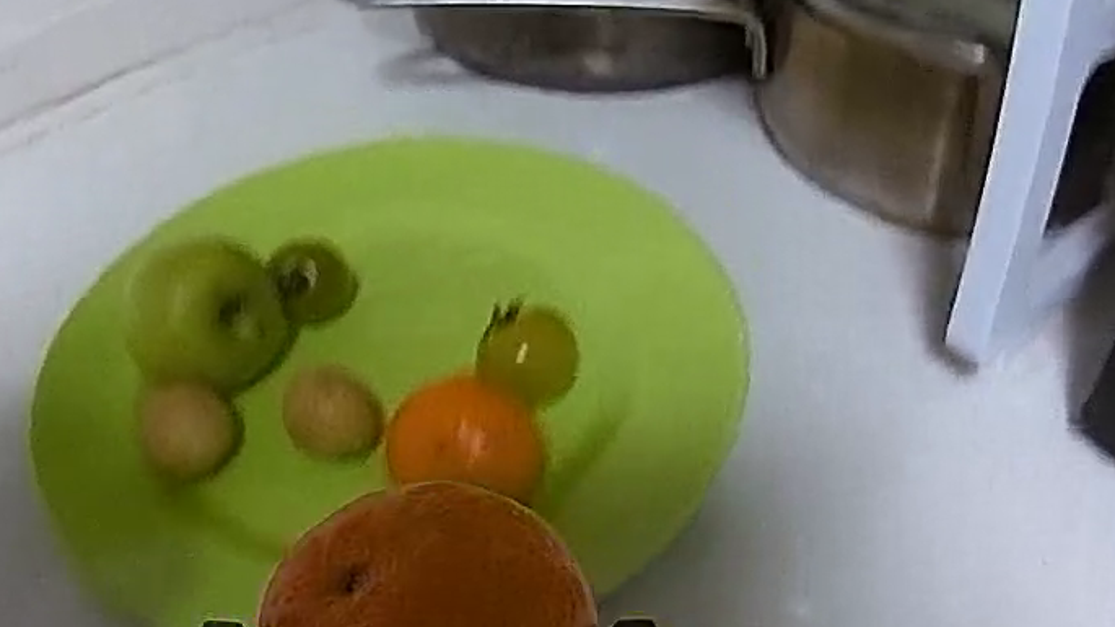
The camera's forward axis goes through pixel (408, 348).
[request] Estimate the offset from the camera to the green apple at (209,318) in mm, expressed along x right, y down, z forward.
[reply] [-64, -17, 292]
